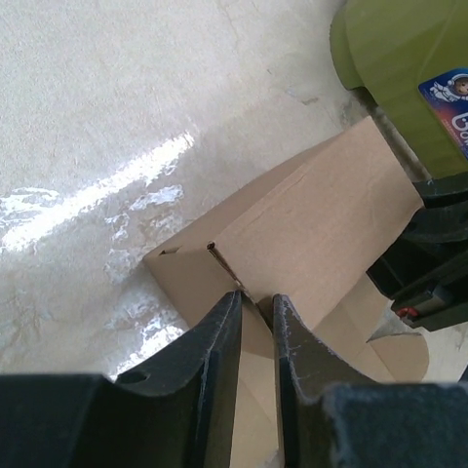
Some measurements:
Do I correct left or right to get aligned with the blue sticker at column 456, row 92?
right

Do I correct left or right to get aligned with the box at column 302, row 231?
right

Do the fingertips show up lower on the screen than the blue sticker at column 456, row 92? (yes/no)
yes

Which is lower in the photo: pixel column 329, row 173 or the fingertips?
the fingertips

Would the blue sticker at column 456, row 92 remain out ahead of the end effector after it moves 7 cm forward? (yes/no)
yes

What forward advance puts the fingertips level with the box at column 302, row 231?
2.6 cm

